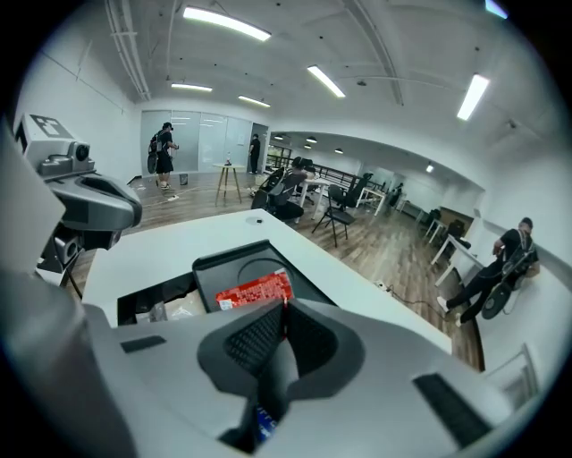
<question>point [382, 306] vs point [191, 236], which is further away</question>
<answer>point [191, 236]</answer>
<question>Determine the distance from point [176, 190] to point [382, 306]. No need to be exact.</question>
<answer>Around 13 feet.</answer>
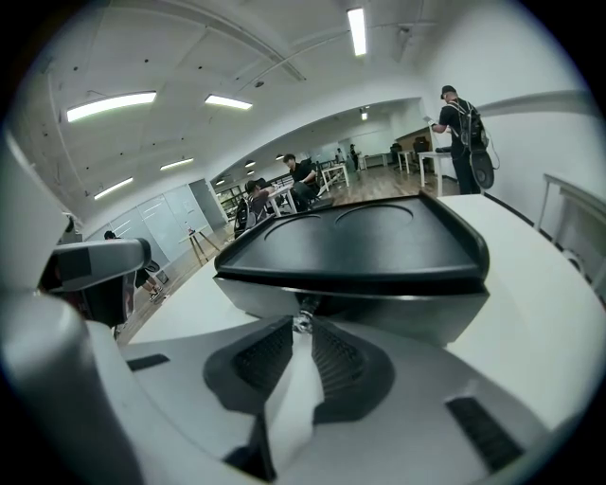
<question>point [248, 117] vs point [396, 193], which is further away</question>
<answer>point [248, 117]</answer>
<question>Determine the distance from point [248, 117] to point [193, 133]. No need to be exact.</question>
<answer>Around 6 feet.</answer>
